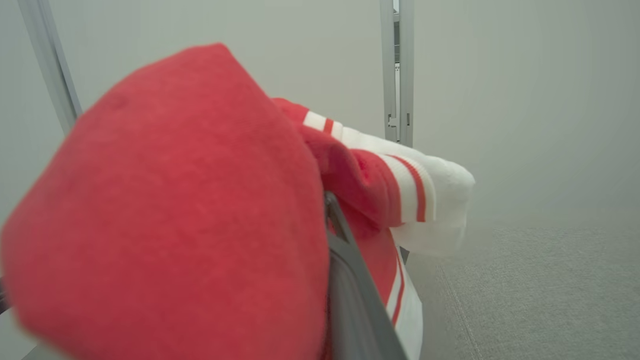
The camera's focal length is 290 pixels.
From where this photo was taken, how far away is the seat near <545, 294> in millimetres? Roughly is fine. 347 mm
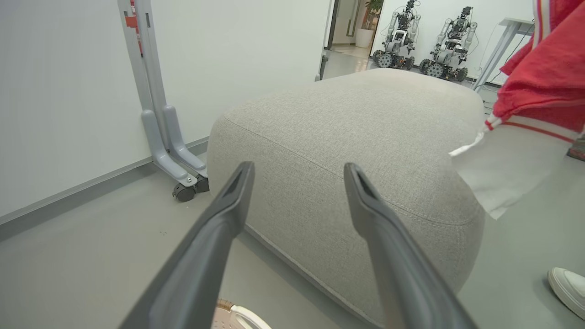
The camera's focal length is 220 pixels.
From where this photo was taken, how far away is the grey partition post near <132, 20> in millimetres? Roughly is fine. 552 mm
